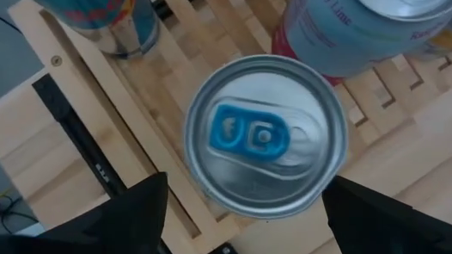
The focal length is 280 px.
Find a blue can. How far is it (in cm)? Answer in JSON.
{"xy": [106, 9], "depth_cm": 14.6}
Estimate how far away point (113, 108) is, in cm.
23.3
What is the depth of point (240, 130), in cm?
10.1
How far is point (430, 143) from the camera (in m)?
0.391
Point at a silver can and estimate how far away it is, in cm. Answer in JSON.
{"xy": [265, 127], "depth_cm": 10.1}
